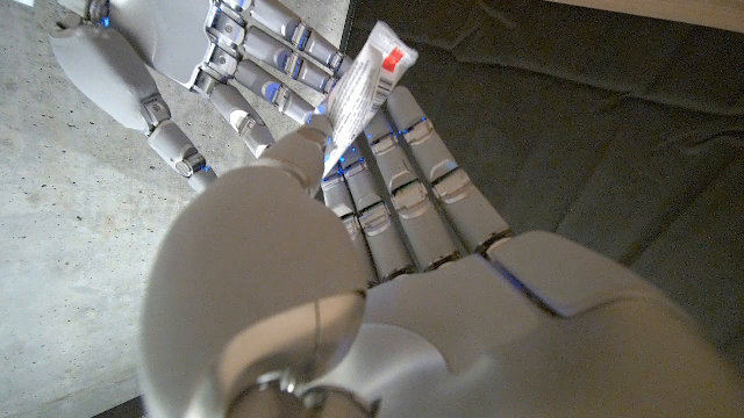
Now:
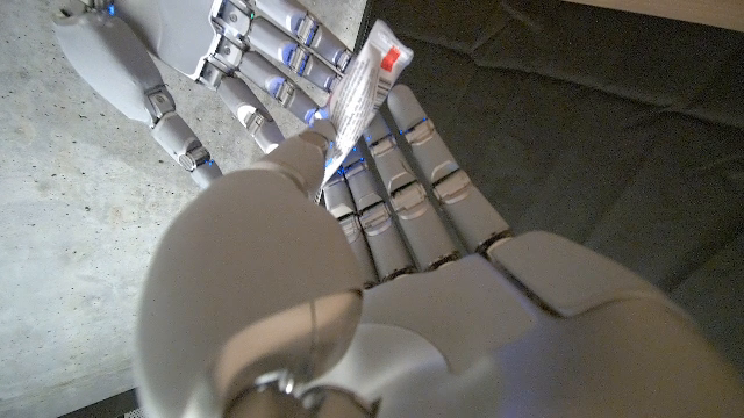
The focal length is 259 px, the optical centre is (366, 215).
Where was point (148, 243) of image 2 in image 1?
[141, 251]
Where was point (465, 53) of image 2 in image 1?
[447, 50]
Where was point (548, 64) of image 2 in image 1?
[522, 58]
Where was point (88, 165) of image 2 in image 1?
[79, 174]
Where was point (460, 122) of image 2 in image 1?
[445, 116]
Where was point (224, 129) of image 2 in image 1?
[215, 132]
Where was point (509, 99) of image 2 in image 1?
[489, 92]
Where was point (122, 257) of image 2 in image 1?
[116, 265]
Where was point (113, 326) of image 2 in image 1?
[109, 337]
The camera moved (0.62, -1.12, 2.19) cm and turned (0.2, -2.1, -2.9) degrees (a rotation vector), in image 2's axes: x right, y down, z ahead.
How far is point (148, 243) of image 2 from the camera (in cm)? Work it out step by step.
In image 1: (141, 251)
Lens distortion: small
Corrected for the turn = (141, 251) rotated by (-0.2, 2.1, 2.9) degrees = (156, 240)
Parallax in x = 156 - 148 = 8 px, too small to triangulate
Depth: about 75.0 cm
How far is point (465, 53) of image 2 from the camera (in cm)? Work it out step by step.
In image 1: (447, 50)
Lens distortion: small, but non-square pixels can throw off triangulation
Depth: about 50.6 cm
